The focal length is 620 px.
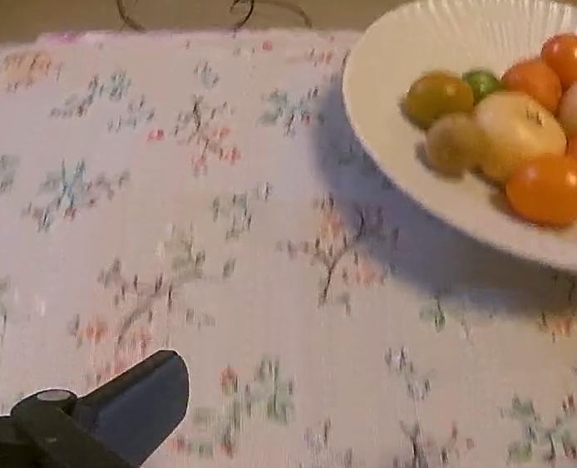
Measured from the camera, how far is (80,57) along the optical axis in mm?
377

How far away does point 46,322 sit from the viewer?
10.02 inches

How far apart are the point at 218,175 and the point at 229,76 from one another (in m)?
0.083

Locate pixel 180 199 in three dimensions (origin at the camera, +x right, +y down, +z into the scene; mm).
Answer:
(-53, -17, 296)

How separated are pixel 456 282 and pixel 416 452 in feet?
0.267

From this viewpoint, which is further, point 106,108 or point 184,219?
point 106,108

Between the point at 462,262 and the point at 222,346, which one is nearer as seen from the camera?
the point at 222,346

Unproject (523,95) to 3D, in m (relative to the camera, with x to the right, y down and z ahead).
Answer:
(0.114, -0.068, 0.283)

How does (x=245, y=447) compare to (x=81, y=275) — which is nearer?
(x=245, y=447)

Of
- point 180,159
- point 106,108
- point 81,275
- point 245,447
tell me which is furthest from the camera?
point 106,108

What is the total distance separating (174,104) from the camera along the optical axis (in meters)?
0.342

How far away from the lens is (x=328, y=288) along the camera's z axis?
26.5 cm

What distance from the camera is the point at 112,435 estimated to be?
0.354 feet

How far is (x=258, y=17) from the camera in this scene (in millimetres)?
981

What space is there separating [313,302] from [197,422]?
0.232 feet

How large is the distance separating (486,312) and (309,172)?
0.111 m

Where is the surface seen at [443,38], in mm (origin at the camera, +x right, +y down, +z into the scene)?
(86, -111, 332)

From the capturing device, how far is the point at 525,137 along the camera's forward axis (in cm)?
26.5

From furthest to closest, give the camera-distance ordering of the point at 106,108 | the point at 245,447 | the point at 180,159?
the point at 106,108 > the point at 180,159 > the point at 245,447

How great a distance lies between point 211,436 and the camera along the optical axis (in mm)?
224

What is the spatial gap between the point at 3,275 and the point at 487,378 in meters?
0.220

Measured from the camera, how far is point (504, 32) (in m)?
0.339

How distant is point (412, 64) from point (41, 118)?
0.702 feet
